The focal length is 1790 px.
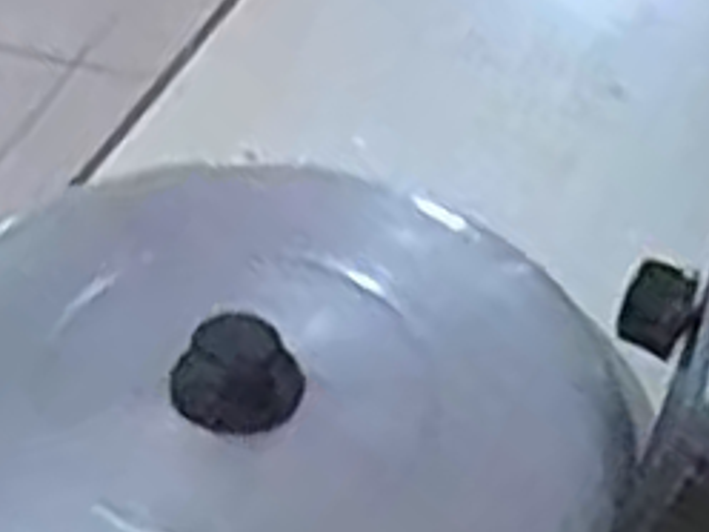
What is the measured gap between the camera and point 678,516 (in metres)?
0.695

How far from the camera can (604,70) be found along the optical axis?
1.045 m

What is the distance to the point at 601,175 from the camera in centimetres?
103.9

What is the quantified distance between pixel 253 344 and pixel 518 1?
40.1 cm

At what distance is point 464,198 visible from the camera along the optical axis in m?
1.019

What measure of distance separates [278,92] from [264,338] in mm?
316

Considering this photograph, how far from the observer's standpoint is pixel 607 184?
1042 mm

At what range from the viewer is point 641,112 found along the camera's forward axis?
1048mm

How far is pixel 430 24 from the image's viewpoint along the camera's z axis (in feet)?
3.517

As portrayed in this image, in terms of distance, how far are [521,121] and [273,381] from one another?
0.318m

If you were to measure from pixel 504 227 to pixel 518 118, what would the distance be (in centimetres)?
6.6

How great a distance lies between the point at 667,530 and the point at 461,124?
39.1 cm

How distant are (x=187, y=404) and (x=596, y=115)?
370mm

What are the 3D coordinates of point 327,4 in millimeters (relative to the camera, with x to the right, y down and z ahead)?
(-16, -159, 1084)

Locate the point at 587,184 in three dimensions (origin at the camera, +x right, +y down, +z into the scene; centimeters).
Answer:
(13.2, -4.7, 103.6)

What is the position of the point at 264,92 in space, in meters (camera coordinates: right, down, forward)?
(-0.053, -0.102, 1.054)

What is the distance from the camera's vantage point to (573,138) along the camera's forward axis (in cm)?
103.5

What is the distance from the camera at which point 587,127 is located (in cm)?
103.5
